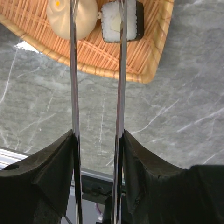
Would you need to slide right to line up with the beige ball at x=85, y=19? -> Nope
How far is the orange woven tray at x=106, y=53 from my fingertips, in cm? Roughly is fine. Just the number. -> 12
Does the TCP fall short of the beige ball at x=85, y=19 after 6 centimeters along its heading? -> Yep
